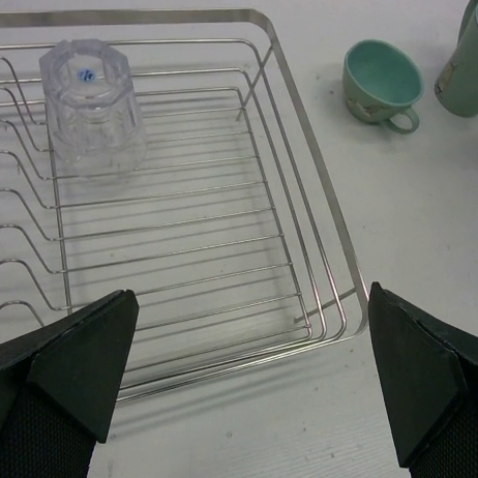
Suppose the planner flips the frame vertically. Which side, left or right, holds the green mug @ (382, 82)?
Right
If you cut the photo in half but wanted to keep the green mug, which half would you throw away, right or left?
Left
